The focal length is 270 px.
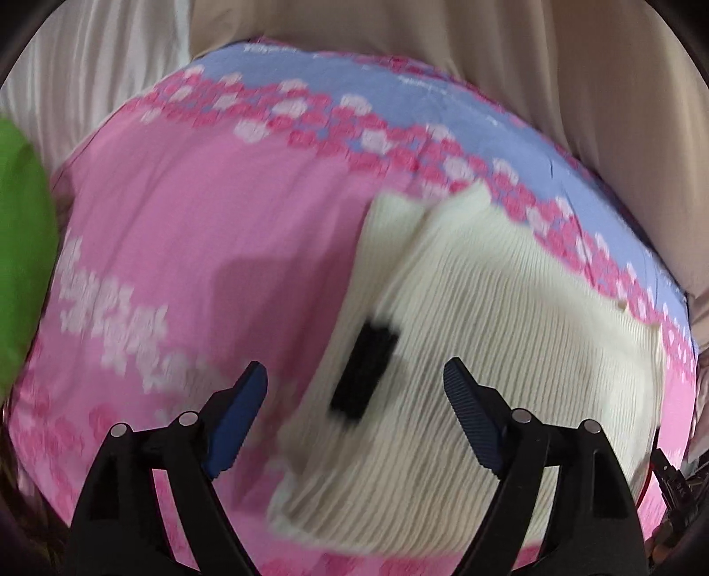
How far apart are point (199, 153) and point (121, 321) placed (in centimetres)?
15.9

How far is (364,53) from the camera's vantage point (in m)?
0.368

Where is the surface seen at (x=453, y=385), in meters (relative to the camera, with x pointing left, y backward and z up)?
(-0.040, -0.101, -0.040)

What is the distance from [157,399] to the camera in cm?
12.3

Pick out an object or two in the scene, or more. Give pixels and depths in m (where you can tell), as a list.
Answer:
- pink floral sheet (200, 222): 0.172 m
- cream ribbed knit garment (488, 355)

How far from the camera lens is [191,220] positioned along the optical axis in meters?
0.171

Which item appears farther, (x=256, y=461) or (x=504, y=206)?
(x=504, y=206)

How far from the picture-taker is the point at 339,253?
0.594ft

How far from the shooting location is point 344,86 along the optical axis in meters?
0.273

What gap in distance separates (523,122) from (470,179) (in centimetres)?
30.9

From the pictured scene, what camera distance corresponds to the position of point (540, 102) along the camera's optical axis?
0.307 metres

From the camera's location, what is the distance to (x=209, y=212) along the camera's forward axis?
17.6 centimetres

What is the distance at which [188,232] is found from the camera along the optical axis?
0.548ft

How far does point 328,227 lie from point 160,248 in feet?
0.410

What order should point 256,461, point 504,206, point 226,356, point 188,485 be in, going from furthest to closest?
1. point 504,206
2. point 226,356
3. point 256,461
4. point 188,485

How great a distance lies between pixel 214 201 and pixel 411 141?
0.196m

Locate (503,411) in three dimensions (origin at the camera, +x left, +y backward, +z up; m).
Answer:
(-0.048, -0.072, -0.040)

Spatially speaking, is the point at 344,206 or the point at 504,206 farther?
the point at 504,206
